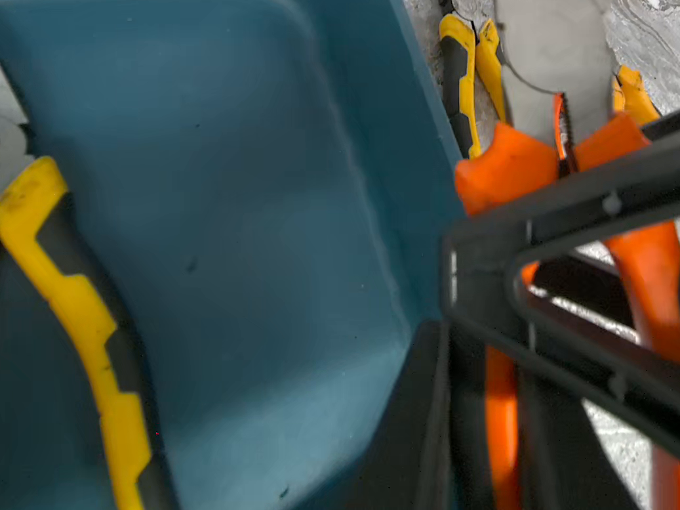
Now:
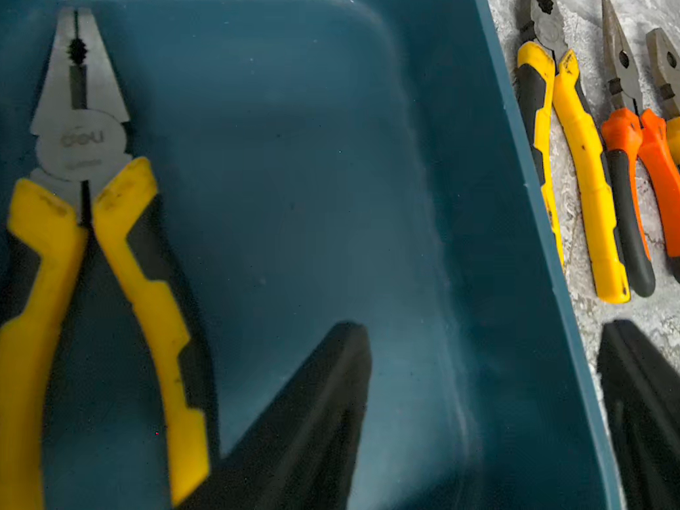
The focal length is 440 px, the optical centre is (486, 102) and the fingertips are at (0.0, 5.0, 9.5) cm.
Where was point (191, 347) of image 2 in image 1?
[119, 335]
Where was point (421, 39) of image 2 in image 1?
[334, 20]
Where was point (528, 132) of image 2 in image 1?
[448, 100]
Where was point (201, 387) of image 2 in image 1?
[135, 373]
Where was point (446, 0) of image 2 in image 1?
out of view
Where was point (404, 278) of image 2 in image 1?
[341, 249]
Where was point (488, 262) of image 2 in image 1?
[418, 223]
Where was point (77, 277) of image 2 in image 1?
out of view
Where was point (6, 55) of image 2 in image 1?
out of view
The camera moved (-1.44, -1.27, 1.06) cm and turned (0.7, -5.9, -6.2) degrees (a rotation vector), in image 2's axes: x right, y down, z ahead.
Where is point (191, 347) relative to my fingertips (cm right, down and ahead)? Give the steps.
In image 1: (119, 335)
Lens distortion: small
Without the rotation = (119, 335) rotated by (-0.7, 5.9, 6.2) degrees = (167, 288)
Shift in y = 288 - 347 = -59 px
Pixels from centre = 288 - 102 = 186 px
Depth = (focal length * move down - pixels from centre * move ahead) / shift = (440 * (-1.27) - 186 * 1.06) / (-59) = (-558.8 - 197.16) / (-59) = -755.96 / (-59) = 12.8 cm
Right of the camera ≈ -8.6 cm
Down from the camera ≈ 6.7 cm
From the fingertips = (right, down, depth) - fingertips = (-8.6, 6.7, 12.8) - (0.0, 5.0, 9.5) = (-8.6, 1.7, 3.3) cm
Would closing now pinch that exact spot? no
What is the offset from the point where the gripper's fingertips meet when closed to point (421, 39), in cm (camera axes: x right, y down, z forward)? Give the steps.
In image 1: (334, 20)
Lens distortion: small
Without the rotation = (334, 20) rotated by (-0.7, 5.9, 6.2) degrees = (392, 15)
Shift in x = 392 - 421 = -29 px
Pixels from centre = 392 - 486 = -94 px
Depth = (focal length * move right - pixels from centre * move ahead) / shift = (440 * (-1.44) - (-94) * 1.06) / (-29) = (-633.6 - (-99.64)) / (-29) = -533.96 / (-29) = 18.4 cm
Right of the camera = (x - centre x) * depth / focal length = (421 - 486) * 18.4 / 440 = -2.7 cm
Down from the camera = (y - centre y) * depth / focal length = (39 - 102) * 18.4 / 440 = -2.6 cm
From the fingertips = (right, down, depth) - fingertips = (-2.7, -2.6, 18.4) - (0.0, 5.0, 9.5) = (-2.7, -7.6, 8.9) cm
Would closing now pinch that exact spot? no
